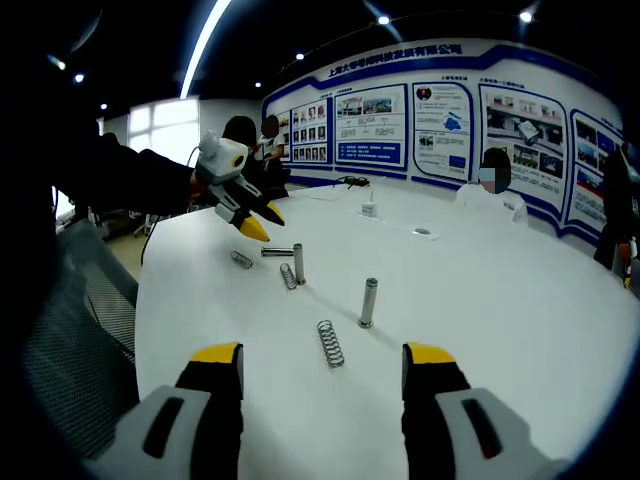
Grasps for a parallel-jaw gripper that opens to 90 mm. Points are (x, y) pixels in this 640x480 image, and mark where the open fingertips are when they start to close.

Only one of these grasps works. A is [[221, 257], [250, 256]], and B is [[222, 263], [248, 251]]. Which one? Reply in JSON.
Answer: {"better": "B", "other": "slips"}

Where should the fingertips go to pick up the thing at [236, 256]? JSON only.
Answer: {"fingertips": [[228, 267], [254, 255]]}

